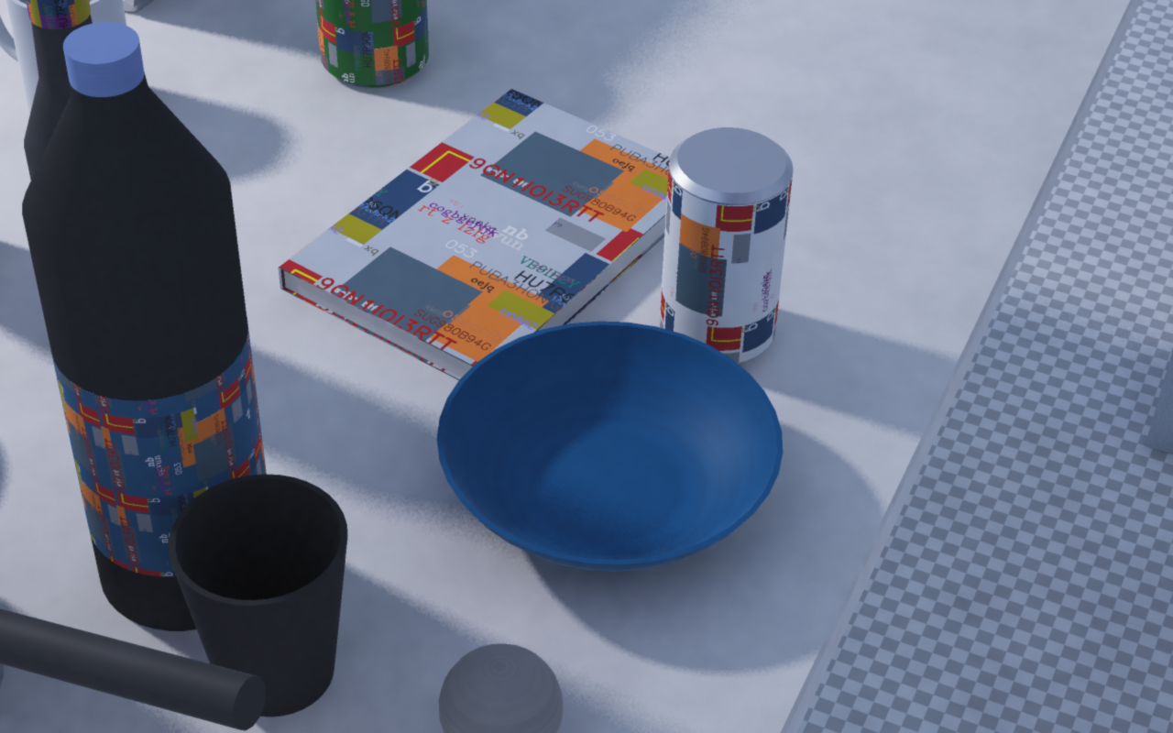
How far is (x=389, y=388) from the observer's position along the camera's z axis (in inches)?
44.35

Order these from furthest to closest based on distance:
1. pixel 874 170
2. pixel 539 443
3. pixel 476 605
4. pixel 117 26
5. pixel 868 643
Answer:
pixel 868 643 > pixel 874 170 > pixel 539 443 > pixel 476 605 > pixel 117 26

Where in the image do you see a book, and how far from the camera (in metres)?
(488,235), 1.199 metres

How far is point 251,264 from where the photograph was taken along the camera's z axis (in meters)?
1.20

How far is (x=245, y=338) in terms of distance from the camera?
3.017 ft

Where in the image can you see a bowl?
(609, 444)

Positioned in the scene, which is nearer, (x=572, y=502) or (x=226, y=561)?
(x=226, y=561)

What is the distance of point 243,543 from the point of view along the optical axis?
0.96 meters

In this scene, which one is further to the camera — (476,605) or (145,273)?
(476,605)

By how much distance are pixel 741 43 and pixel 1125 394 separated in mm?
949

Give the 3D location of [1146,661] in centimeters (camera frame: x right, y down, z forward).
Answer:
(52.2, 27.4, 190.3)

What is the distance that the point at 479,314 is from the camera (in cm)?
114.7

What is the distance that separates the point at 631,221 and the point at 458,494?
0.871 ft

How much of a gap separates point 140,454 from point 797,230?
1.558 ft

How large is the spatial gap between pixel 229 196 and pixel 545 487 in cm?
27.1

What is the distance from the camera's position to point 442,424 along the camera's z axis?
1.05 meters

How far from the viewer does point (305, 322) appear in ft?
3.82

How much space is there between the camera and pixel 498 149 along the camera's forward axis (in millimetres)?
1261

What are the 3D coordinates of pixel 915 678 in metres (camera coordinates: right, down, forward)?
(0.303, 0.287, 1.883)
